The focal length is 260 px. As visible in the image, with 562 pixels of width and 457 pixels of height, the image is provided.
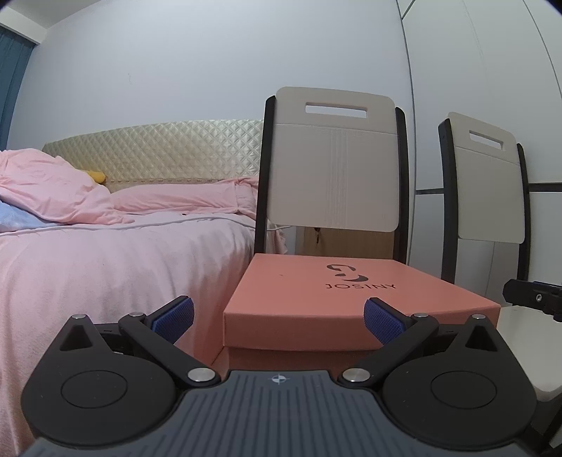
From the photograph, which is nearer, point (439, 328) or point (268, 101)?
point (439, 328)

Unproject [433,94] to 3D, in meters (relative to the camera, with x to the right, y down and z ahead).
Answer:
(0.834, -0.762, 1.086)

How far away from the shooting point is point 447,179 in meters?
0.536

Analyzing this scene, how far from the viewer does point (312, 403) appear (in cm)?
5.1

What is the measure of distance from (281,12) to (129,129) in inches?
49.62

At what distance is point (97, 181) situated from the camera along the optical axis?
1240mm

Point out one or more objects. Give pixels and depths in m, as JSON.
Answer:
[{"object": "salmon-pink shoebox", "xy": [337, 299], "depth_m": 0.244}]

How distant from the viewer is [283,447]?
3.8cm

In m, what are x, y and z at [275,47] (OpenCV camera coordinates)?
(-0.021, -1.159, 1.318)

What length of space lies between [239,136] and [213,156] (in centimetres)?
16.7

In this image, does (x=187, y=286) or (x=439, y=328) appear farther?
(x=187, y=286)

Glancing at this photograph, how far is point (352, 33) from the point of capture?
128.9 cm

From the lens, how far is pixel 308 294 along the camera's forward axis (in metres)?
0.257

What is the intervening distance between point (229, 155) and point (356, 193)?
35.76 inches

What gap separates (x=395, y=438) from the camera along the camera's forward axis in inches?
1.45

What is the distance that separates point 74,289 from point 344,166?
54.0cm

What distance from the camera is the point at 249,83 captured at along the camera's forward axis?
1.338 meters

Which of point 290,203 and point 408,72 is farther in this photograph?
point 408,72
